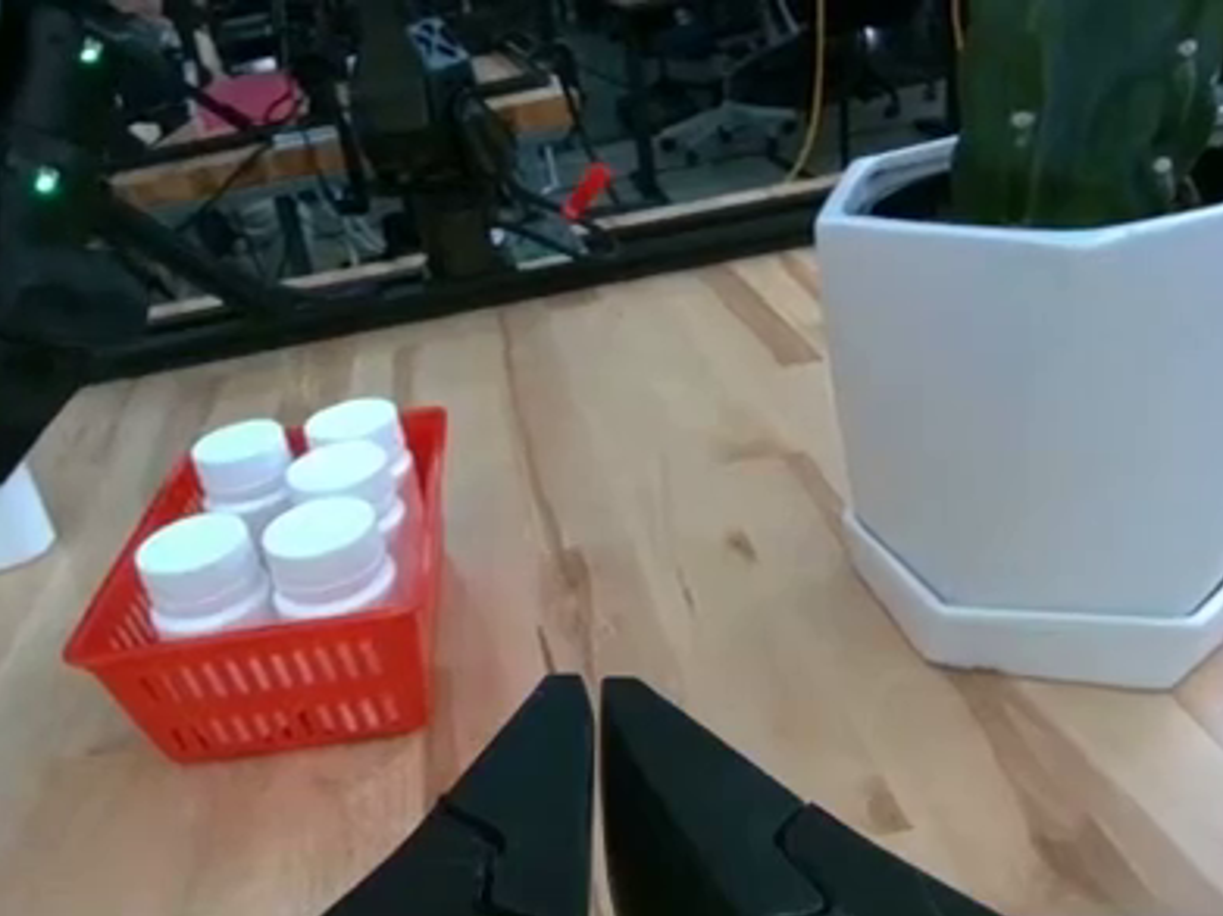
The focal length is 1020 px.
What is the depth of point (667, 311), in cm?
64.1
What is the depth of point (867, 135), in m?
4.40
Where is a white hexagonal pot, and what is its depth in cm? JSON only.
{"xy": [1074, 364], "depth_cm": 24.5}
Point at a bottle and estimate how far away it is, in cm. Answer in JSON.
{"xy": [329, 564], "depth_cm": 30.2}
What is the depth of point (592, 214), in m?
0.76
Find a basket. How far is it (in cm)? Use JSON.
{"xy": [289, 686], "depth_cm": 31.5}
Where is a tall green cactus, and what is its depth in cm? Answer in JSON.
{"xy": [1090, 73], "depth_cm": 24.4}
